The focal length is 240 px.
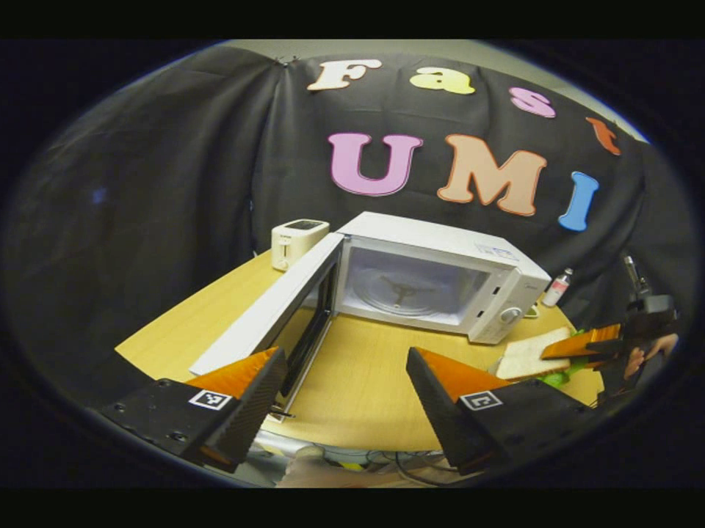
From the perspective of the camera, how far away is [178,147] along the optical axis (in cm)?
46.4

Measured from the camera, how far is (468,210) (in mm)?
679

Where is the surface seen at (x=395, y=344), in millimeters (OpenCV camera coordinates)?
(86, 182, 437)

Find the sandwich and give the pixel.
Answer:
[529,358]

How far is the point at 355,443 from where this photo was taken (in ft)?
0.751

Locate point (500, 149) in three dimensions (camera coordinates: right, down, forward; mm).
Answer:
(493, -435, 579)

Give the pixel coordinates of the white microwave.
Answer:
(426, 275)

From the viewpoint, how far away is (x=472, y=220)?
68.8 centimetres

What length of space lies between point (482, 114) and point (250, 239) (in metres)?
1.061

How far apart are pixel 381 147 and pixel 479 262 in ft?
1.807

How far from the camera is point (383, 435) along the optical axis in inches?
9.56

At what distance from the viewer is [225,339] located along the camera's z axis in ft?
0.489

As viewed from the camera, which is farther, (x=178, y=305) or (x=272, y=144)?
(x=272, y=144)

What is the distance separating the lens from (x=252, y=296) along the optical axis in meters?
0.574

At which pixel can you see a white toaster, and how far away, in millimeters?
[297, 242], 638 millimeters

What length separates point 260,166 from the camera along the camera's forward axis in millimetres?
788

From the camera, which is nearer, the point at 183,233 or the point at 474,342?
the point at 474,342

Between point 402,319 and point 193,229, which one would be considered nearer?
point 402,319

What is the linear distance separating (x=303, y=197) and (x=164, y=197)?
0.490 metres

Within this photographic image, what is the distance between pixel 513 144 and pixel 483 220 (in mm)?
346
